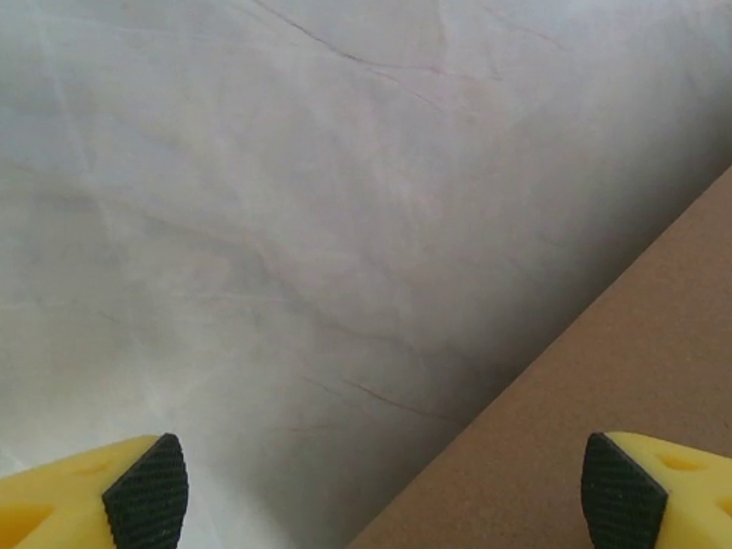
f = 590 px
1. Of pixel (455, 478) and pixel (58, 173), which sits deeper in the scene?
Pixel (455, 478).
2. How far back from the lens is the box located at (686, 378) in centimetres?
11.4cm.
3. Say the depth of pixel (222, 402). Measure in centimetres.
12.0cm.
4. Let me check the distance from pixel (222, 402) to the box located at (686, 378). Measure in centimetres.
9.2cm.
5. How far from the camera would you say pixel (609, 466) is in centimetres?
8.3cm.
6. Determine the distance from pixel (360, 103) to pixel (58, 173). Measure in centimetres.
5.9cm.
7. Give the depth of pixel (243, 546) relative to the camera. Measure in centimetres.
13.0cm.
8. what depth is pixel (360, 103) at
Measure in centimetres.
12.1cm.
